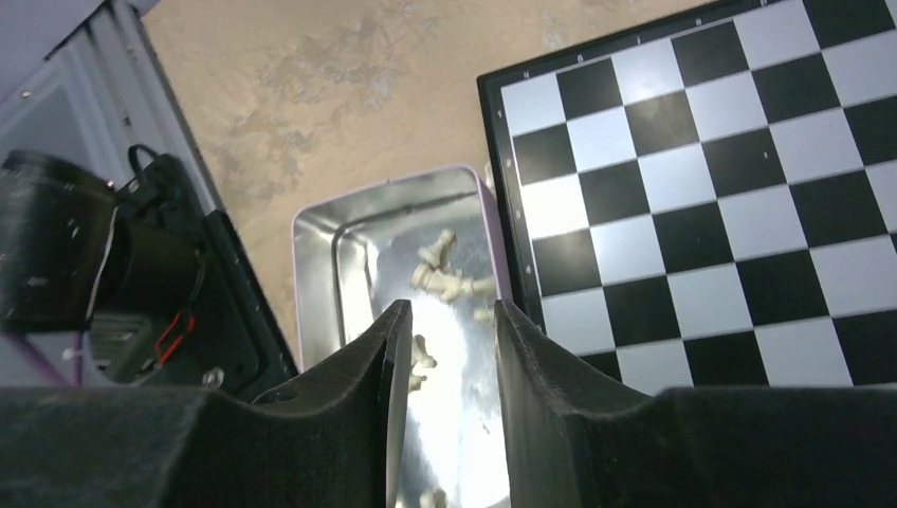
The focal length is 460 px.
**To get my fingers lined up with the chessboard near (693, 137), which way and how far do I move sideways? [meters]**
Something like 0.124 m to the right.

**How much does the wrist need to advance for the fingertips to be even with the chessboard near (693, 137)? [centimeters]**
About 11.6 cm along the axis.

